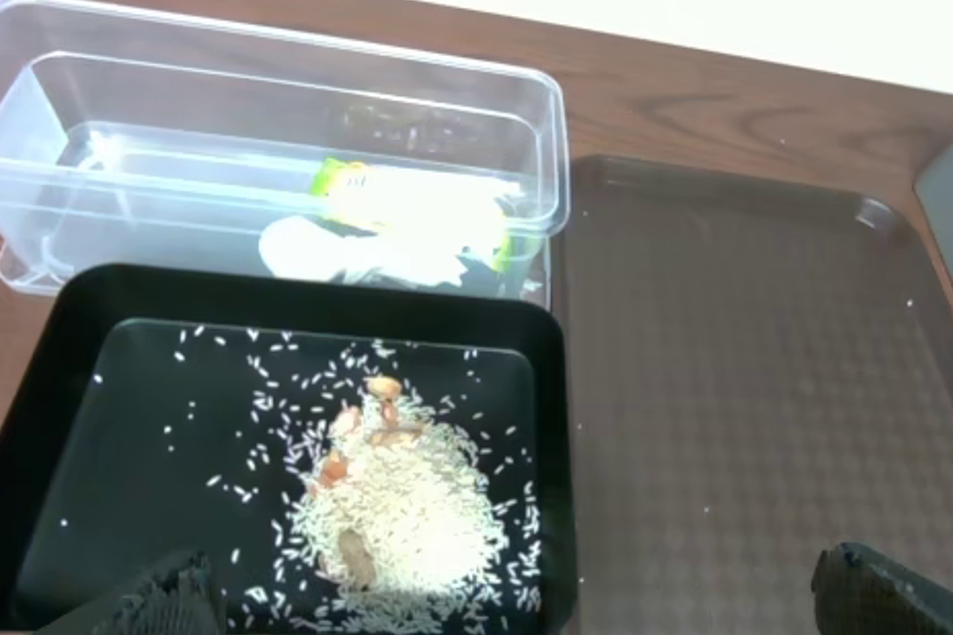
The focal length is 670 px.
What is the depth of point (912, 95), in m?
0.656
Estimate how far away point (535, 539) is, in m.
0.361
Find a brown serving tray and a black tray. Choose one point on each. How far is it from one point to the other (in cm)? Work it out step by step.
Brown serving tray: pixel (785, 434), depth ≈ 42.4 cm
Black tray: pixel (91, 498), depth ≈ 33.3 cm
Difference in the image plane ≈ 38.6 cm
Depth difference = 42.4 - 33.3 = 9.1 cm
Distance = sqrt(difference in the image plane^2 + depth difference^2) = sqrt(38.6^2 + 9.1^2) = 39.7 cm
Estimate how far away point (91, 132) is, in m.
0.433
